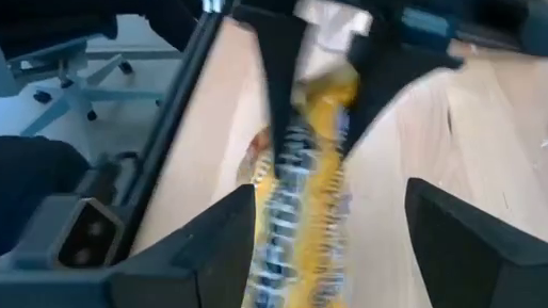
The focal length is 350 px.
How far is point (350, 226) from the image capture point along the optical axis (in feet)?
0.747

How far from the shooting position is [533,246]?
6.4 cm

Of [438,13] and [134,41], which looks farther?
[134,41]

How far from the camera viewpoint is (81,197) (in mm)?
203

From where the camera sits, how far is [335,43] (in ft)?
1.140

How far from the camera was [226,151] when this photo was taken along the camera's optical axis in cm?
28.2

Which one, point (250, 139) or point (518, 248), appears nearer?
point (518, 248)

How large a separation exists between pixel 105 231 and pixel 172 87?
0.518ft

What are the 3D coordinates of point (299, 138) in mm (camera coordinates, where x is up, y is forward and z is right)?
(6, 134, 10)

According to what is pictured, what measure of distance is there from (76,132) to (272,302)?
5.118 ft

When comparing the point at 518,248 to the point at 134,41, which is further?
the point at 134,41

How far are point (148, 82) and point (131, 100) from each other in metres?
0.121

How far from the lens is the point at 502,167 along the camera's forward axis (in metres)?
0.239

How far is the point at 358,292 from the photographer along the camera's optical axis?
0.201 meters

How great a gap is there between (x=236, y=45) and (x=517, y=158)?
11.04 inches

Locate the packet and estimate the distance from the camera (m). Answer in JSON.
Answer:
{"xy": [308, 198], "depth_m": 0.132}

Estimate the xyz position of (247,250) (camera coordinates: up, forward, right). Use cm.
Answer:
(-2.6, 9.4, -0.7)

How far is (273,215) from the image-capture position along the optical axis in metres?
0.131
